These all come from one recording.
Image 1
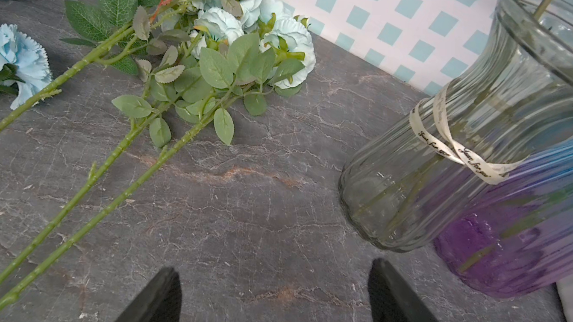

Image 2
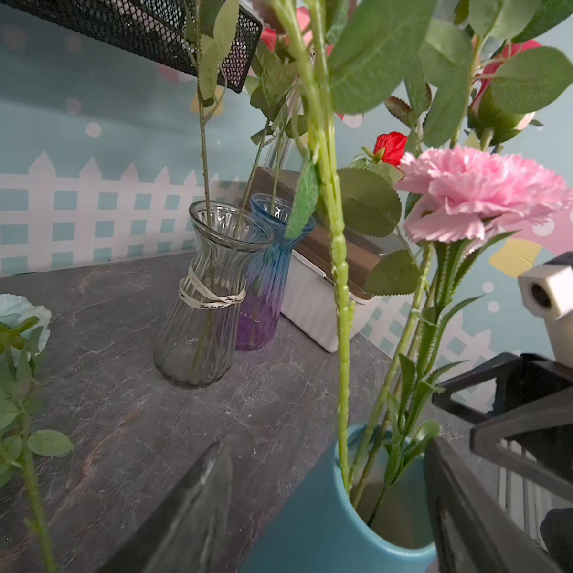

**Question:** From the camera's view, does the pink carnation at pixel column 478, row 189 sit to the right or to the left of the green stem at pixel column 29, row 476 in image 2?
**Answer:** right

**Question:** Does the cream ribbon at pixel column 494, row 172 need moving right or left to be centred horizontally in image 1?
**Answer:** left

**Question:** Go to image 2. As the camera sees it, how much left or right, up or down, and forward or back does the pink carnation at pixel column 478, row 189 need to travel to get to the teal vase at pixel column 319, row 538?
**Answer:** 6.2 cm left; 15.7 cm down; 4.2 cm forward

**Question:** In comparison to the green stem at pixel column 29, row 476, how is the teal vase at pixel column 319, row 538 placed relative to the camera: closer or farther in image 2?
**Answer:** closer

